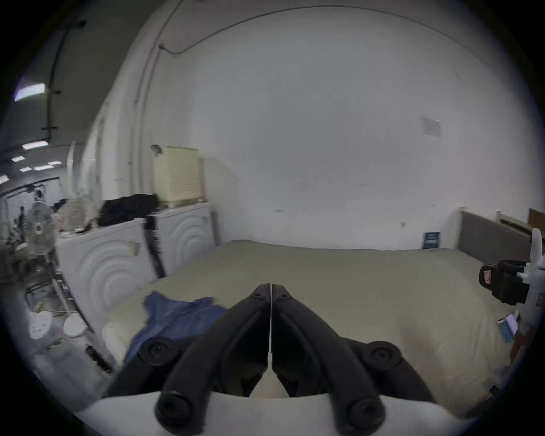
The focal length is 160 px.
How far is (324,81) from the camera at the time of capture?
92.0 cm

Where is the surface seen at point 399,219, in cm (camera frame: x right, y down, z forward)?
(95.2, 0.8, 97.4)

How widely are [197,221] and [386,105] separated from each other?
1.750 meters

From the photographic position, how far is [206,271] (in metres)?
0.842

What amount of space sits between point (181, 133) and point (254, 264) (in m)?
1.567

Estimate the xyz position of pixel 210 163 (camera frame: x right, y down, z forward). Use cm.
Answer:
(-58.6, -51.9, 138.8)

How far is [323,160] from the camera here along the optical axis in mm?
1079

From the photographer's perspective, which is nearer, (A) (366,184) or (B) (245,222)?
(A) (366,184)

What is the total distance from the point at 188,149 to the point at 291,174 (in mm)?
905

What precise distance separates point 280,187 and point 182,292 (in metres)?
0.965

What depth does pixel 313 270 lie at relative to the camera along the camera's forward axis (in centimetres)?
83.2

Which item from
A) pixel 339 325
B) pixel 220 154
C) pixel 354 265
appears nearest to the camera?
pixel 339 325

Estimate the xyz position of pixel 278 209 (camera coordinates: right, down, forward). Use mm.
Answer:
(43, -73, 1272)

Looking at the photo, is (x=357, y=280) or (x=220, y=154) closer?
(x=357, y=280)

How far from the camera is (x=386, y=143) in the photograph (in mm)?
900

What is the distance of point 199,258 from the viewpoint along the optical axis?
3.322ft

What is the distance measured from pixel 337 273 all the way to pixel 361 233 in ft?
1.594

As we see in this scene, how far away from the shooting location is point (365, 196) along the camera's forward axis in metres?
1.034

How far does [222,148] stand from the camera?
4.317 ft

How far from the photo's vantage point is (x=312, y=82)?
3.114ft

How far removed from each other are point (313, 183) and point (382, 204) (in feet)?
1.786

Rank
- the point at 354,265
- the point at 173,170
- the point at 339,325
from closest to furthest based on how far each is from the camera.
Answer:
the point at 339,325 → the point at 354,265 → the point at 173,170

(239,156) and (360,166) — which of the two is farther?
(239,156)
